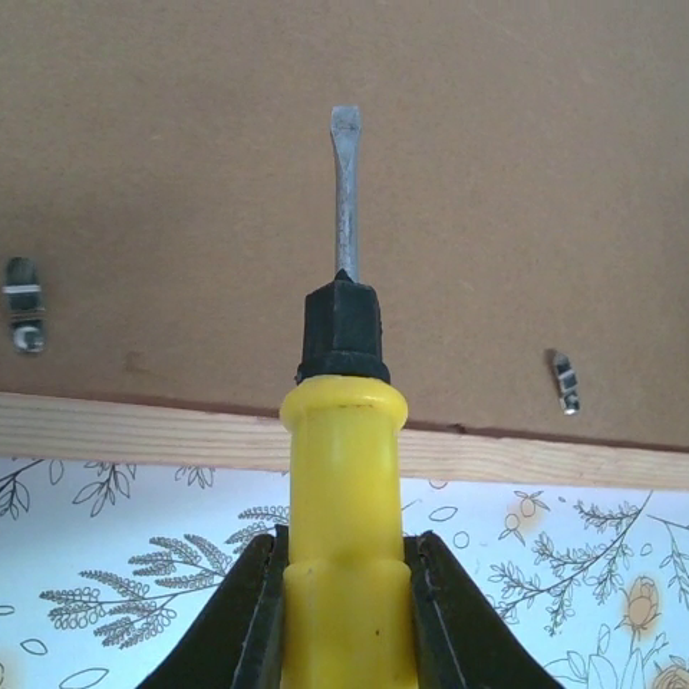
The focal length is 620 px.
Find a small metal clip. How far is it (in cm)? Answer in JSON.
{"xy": [25, 300], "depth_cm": 15.2}
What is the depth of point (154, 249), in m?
0.168
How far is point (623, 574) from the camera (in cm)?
23.8
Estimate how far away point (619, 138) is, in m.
0.274
